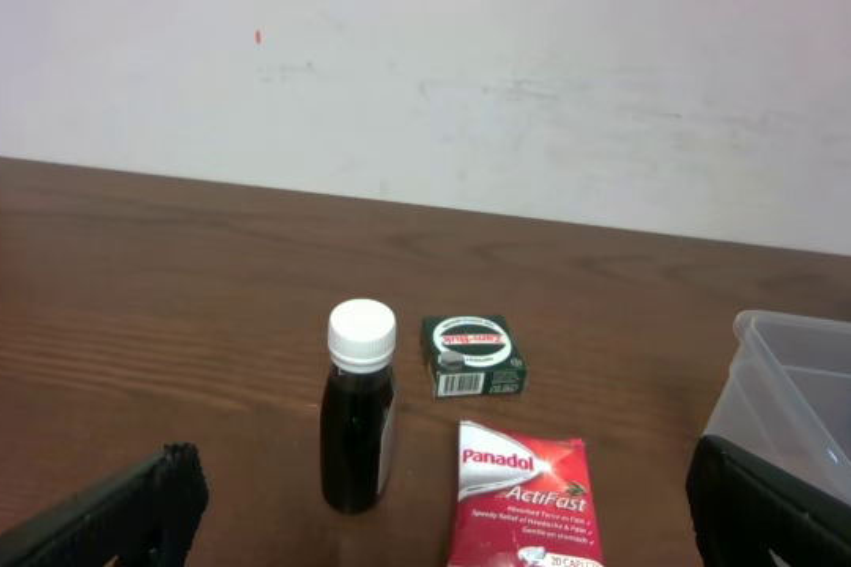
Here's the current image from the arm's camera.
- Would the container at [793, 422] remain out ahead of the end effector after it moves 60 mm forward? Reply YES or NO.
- YES
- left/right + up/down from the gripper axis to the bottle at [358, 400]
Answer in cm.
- 3.3 cm to the left; 7.5 cm down
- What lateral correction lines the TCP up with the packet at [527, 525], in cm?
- 4.3 cm to the right
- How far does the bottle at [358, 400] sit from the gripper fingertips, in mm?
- 139 mm
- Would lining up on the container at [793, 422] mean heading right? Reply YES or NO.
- YES
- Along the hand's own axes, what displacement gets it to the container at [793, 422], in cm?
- 16.9 cm to the right; 9.0 cm down; 11.4 cm forward
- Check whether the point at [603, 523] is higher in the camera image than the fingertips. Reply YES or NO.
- NO
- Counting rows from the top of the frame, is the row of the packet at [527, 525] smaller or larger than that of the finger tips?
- larger
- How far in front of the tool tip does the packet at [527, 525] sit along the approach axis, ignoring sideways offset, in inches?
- 3.6 in
